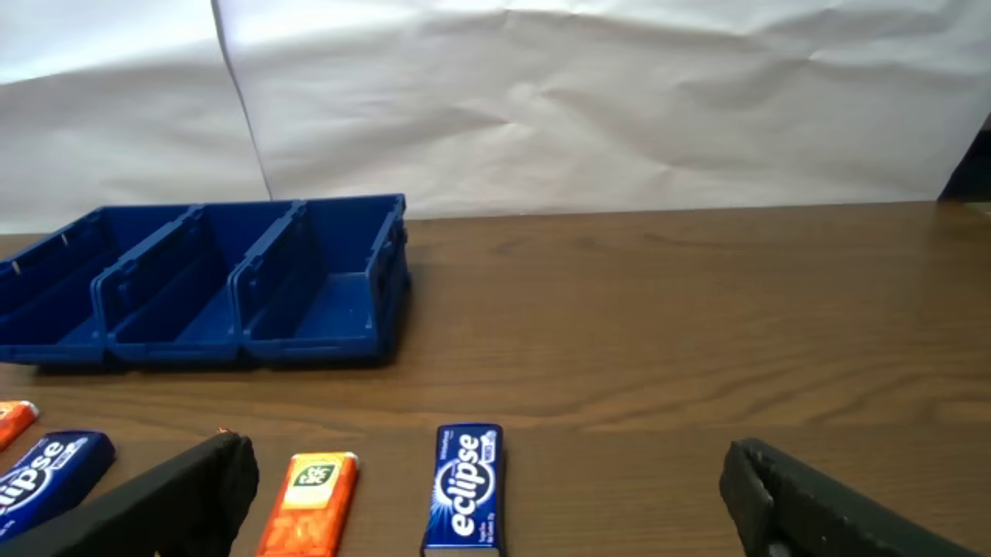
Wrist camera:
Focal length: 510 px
- how far forward must the claw go to be level with the blue three-compartment tray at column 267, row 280
In mm, please. A rough figure will do. Don't use digits.
- Two hundred sixty-seven millimetres.
- In which direction and by how much should the end effector translate sideways to align with the blue three-compartment tray in mm? A rough figure will do. Don't use digits.
- One hundred seventy-nine millimetres left.
